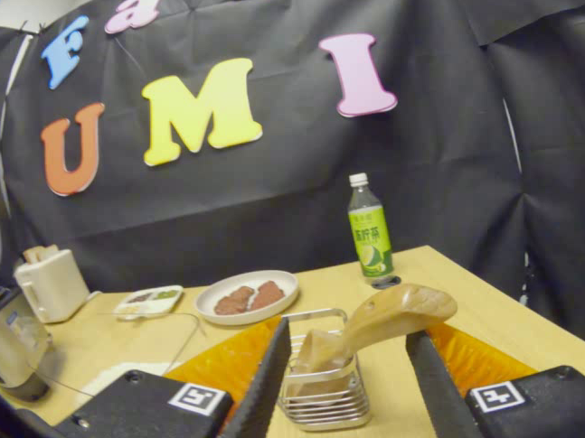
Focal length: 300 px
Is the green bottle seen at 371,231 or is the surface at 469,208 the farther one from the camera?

surface at 469,208

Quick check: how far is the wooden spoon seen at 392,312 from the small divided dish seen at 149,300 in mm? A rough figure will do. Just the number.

637

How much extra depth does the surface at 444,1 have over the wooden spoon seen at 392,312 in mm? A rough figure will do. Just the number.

501

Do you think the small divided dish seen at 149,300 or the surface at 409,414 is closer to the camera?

surface at 409,414

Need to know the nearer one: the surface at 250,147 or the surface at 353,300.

surface at 353,300

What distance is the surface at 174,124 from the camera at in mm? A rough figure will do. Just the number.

762

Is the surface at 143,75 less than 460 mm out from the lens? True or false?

false

